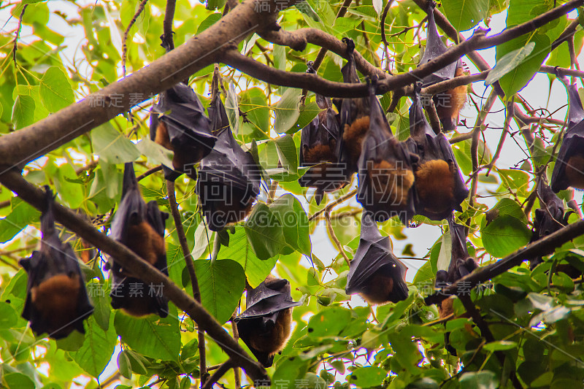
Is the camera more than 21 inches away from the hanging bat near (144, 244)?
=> Yep.
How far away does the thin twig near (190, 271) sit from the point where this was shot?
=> About 48.6 inches.
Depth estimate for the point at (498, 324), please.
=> About 40.8 inches.
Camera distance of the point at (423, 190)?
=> About 46.3 inches.
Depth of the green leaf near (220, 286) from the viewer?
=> About 52.3 inches.
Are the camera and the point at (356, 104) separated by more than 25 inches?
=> Yep.
